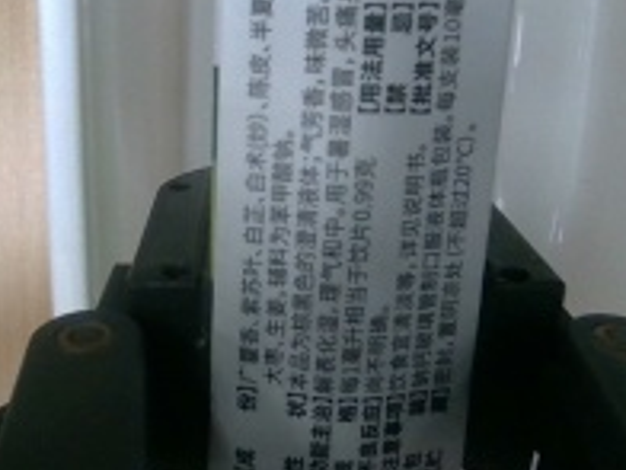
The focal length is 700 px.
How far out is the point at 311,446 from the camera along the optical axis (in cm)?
7.7

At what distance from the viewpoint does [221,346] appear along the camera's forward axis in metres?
0.07

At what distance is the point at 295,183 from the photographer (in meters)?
0.07

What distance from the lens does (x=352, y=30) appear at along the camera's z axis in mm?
66

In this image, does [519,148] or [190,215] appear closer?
[190,215]

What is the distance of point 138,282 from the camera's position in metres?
0.08

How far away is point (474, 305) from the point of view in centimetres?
7.6

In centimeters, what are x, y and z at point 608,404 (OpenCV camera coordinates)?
(2.7, 1.6, 6.8)

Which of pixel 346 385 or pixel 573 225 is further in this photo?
pixel 573 225

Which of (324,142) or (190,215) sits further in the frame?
(190,215)

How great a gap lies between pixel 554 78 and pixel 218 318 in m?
0.23

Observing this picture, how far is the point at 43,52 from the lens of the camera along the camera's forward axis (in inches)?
9.64

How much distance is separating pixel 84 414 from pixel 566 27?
248 mm

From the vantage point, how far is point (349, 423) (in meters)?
0.08

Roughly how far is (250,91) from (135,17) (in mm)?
198

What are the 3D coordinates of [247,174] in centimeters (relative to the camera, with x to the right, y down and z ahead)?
(-0.7, -0.6, 6.9)

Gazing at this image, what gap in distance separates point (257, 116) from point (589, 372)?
4.2 cm

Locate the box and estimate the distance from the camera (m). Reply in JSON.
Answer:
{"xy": [368, 52], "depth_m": 0.067}
